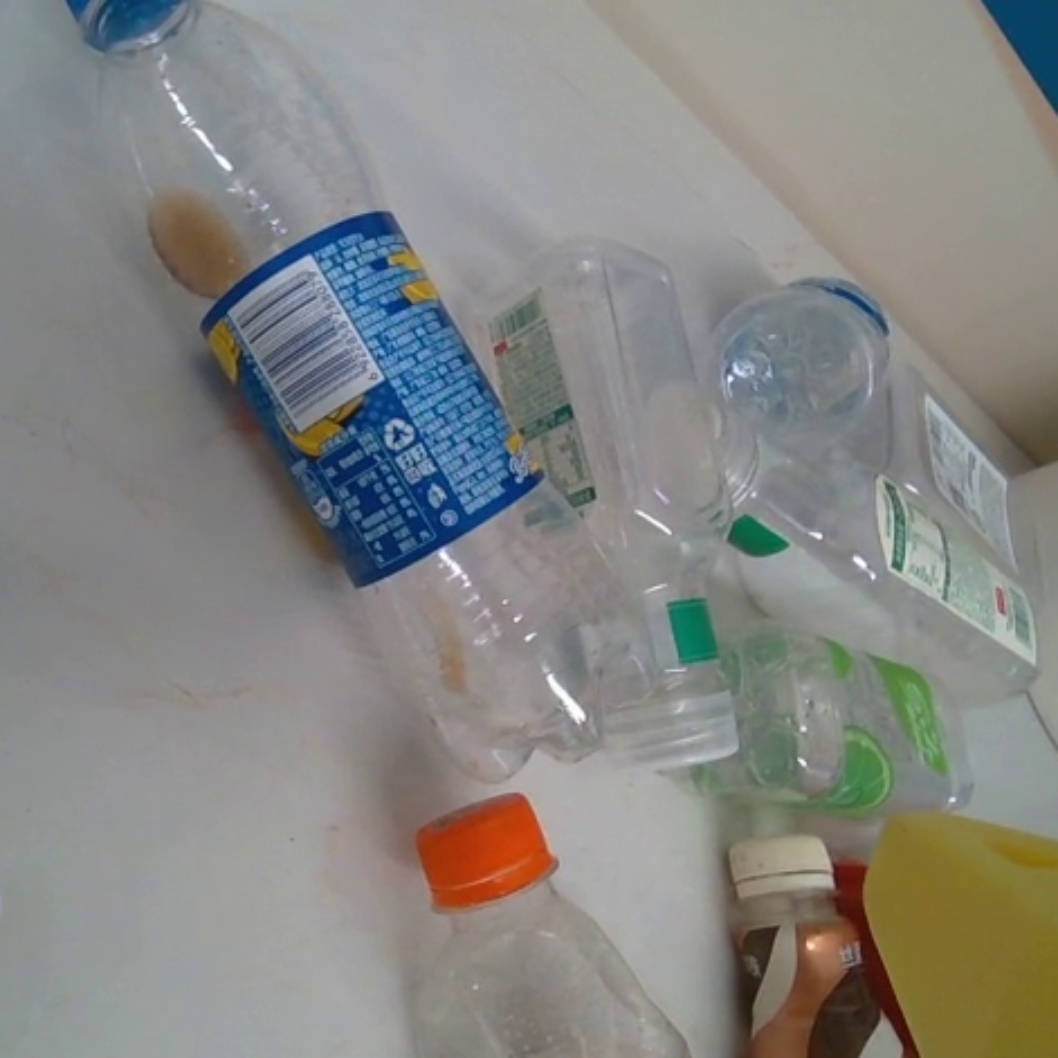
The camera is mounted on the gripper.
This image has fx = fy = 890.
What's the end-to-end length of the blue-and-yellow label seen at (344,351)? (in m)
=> 0.075
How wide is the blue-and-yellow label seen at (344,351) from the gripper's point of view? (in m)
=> 0.053
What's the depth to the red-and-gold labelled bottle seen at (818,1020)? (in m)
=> 0.264
